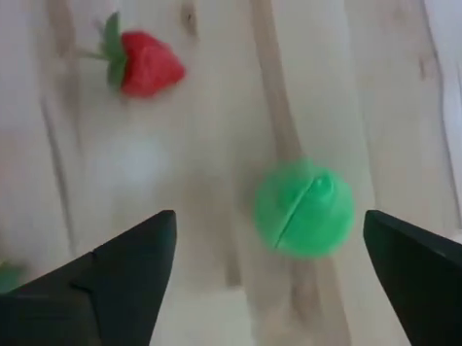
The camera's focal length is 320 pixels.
Ignoring left-right and up-down, how far ahead of the fingers along the gripper's pointing direction is the green ball at (303, 207)?
Measured along the approach axis, the fingertips are short of the green ball at (303, 207) by 0.043 metres.
gripper axis vs the green ball at (303, 207): inside 0.01 metres? Reply YES or NO.
NO
